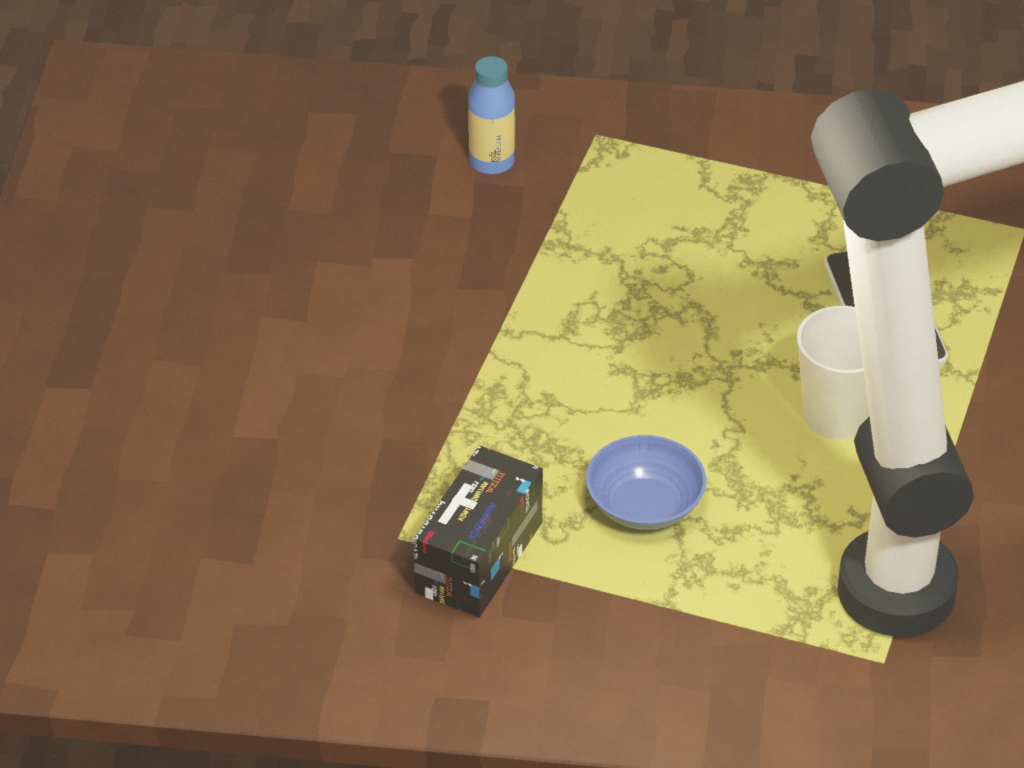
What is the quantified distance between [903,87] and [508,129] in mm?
1280

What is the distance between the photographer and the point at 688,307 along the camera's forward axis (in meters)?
2.767

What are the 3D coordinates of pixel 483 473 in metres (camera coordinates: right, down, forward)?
(-0.024, 0.075, 2.526)

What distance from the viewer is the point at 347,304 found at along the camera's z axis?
2.771 m

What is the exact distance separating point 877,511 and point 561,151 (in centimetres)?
63.6

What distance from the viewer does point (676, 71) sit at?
159.36 inches

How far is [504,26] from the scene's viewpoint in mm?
4115

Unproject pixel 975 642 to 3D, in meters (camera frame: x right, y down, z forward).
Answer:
(0.382, 0.213, 2.489)

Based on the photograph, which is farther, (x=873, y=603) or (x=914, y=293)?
(x=873, y=603)

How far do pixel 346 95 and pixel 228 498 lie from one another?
54.4cm

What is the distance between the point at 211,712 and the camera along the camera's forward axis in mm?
2438

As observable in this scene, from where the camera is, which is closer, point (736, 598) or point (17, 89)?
point (736, 598)

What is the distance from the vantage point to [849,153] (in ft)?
7.015

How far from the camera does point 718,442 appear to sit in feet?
8.687

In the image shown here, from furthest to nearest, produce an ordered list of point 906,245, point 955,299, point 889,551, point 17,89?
point 17,89 → point 955,299 → point 889,551 → point 906,245

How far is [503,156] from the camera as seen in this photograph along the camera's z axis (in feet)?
9.469

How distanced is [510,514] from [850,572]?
28.5 cm
